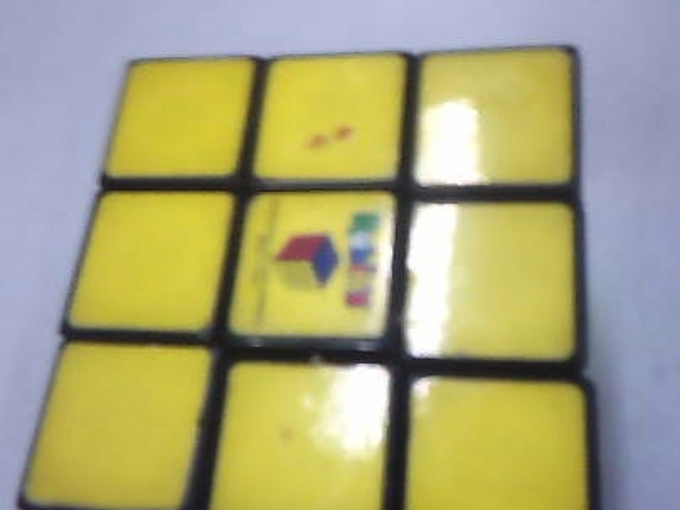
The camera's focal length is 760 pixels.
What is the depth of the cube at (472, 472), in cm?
7.0
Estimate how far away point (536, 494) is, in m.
0.072
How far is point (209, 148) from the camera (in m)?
0.093
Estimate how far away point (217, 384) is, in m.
0.081
